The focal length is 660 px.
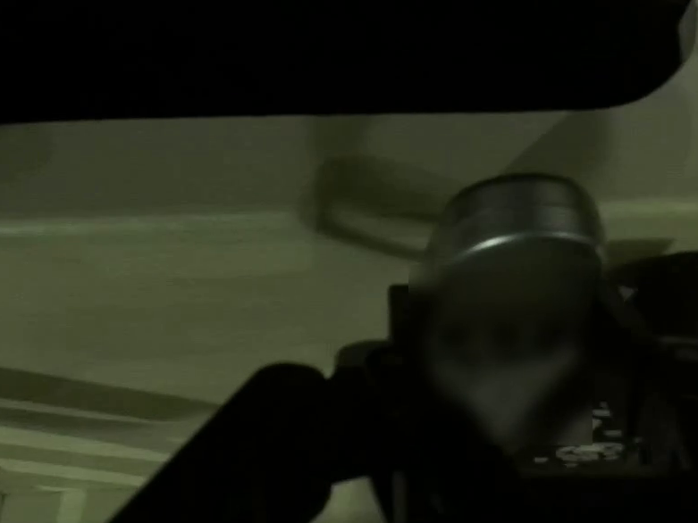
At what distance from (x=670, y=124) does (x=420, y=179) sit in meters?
0.07

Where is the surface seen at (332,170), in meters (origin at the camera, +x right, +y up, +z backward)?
(-0.004, 0.024, -0.174)

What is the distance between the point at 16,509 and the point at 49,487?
23 mm

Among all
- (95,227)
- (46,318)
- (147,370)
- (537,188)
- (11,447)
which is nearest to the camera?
(537,188)

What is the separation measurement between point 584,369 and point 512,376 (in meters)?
0.02

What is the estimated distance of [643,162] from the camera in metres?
0.17

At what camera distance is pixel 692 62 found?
19.2 cm

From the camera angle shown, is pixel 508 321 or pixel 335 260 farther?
pixel 335 260

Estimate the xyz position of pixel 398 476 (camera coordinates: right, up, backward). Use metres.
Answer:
(0.008, -0.035, -0.107)

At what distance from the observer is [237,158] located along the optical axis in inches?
6.96

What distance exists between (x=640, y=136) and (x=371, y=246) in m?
0.08

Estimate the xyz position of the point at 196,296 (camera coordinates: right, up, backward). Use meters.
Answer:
(-0.045, -0.010, -0.197)

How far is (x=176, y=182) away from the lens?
0.567ft

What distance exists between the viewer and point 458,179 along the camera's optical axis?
0.567ft

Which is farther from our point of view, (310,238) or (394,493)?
(310,238)

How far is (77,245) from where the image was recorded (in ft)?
0.57

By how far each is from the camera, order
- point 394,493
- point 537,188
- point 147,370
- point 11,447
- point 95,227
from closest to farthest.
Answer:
point 394,493
point 537,188
point 95,227
point 147,370
point 11,447

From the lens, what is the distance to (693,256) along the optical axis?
18.2 centimetres

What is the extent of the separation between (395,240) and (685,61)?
0.350 ft

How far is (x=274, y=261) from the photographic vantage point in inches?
7.21

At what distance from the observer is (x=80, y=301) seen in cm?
19.6

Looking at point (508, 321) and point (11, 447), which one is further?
point (11, 447)

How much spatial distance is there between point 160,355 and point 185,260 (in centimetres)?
6.1
